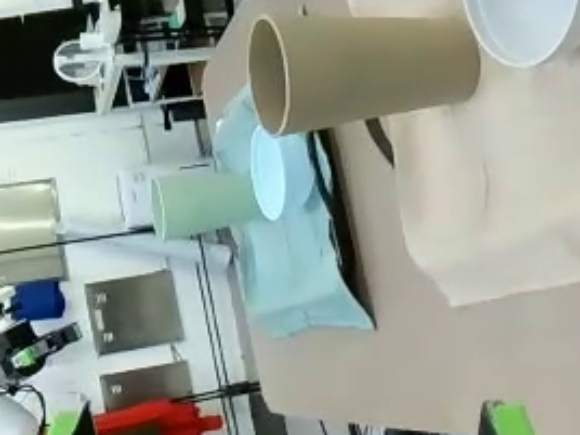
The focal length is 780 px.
Depth reading at the surface at (53, 126) (cm)? Return JSON. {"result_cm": 449.4}
Check if the surface at (453, 141) is closer to camera than the brown tumbler at (364, 70). Return JSON. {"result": false}
Relative to the camera, is the surface at (273, 66) nearer than the surface at (364, 360)? Return JSON. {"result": true}
how far is the surface at (167, 345) from the brown tumbler at (364, 70) in real life
I need it in cm. Return JSON. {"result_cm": 417.7}
Need to know the nearer one: the surface at (427, 31) or the surface at (115, 185). Return JSON. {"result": "surface at (427, 31)"}
Under 930 centimetres from the camera, the surface at (167, 345)? Return JSON. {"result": true}
Give the 3D distance separating the surface at (364, 360) and the surface at (273, 66). I need it in cm. Return JSON. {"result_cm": 41.4}
Based on this photo, what's the distance between the surface at (115, 185) and the surface at (453, 141) (cm)? Return JSON. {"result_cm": 411.2}
